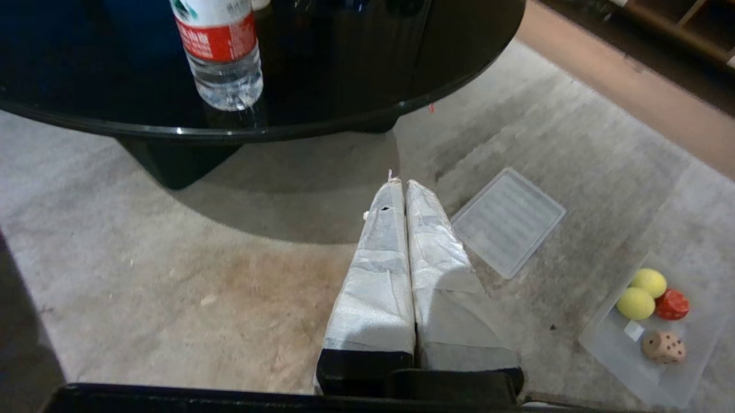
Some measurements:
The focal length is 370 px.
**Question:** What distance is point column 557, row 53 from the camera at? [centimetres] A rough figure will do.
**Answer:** 131

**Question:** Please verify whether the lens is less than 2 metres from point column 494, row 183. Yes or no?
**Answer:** yes

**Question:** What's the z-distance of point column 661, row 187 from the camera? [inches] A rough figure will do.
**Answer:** 40

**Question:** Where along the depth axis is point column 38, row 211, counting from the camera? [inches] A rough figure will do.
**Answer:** 30

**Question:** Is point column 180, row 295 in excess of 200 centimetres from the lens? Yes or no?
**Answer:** no

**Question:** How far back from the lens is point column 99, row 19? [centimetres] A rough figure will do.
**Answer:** 43

